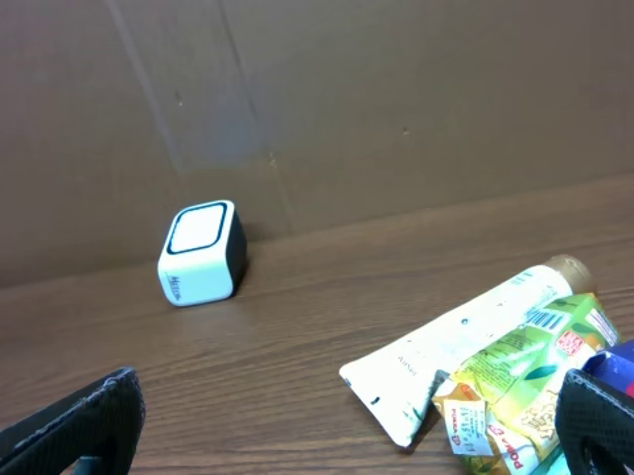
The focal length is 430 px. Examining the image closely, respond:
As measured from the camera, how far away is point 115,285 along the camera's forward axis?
0.670m

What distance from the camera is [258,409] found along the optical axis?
35.3cm

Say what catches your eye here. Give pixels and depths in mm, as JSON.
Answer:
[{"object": "back wall", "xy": [457, 93], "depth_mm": 534}]

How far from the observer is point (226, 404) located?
1.216ft

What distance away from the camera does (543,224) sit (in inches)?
19.10

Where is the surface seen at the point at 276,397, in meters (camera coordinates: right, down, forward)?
(-0.033, 0.134, 0.360)

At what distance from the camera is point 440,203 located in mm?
604

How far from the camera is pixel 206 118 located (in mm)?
602

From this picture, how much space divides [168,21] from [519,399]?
57.1 centimetres

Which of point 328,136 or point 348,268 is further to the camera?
point 328,136

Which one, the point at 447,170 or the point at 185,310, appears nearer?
the point at 185,310

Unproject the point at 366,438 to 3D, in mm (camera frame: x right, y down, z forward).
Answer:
(35, 141, 298)

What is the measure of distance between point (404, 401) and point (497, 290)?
0.408 feet

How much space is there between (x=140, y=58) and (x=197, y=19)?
97 mm

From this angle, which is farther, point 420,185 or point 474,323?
point 420,185

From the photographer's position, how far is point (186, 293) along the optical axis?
535 mm

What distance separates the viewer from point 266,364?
402 millimetres

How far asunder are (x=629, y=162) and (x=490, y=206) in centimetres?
19.2
